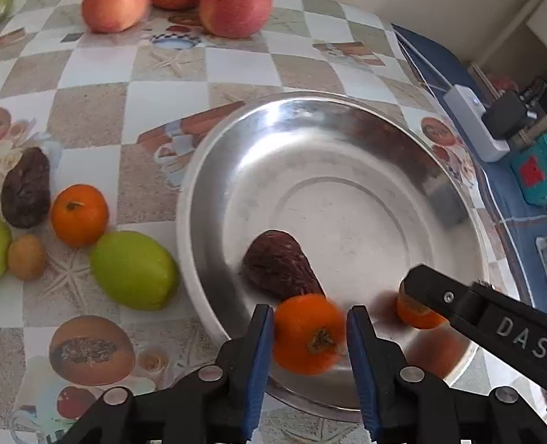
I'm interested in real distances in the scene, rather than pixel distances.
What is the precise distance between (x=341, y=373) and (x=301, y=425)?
0.042 meters

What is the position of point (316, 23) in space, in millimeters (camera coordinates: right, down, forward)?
(51, -271, 370)

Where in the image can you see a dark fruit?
(25, 189)

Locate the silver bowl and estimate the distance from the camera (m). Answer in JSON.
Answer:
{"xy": [328, 155], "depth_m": 0.259}

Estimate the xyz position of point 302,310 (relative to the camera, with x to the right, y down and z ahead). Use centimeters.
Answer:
(1.2, 3.7, 12.9)

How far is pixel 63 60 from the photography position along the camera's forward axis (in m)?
0.224

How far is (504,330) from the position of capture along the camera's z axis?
7.5cm

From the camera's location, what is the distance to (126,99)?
0.225 metres

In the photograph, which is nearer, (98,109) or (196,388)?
(196,388)

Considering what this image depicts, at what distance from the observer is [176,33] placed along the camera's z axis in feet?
0.928

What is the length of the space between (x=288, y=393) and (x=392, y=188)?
196 millimetres

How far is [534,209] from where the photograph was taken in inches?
13.95

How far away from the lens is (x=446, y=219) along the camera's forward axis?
0.253m

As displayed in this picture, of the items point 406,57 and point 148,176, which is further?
point 406,57

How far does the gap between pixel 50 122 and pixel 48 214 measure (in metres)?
0.083

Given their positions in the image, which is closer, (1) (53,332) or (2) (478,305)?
(2) (478,305)

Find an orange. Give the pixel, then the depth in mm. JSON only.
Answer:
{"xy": [308, 342], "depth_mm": 123}

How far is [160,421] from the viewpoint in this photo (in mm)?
67

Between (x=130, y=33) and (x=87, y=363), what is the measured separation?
0.304 metres

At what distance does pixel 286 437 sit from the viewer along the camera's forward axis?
0.158 metres
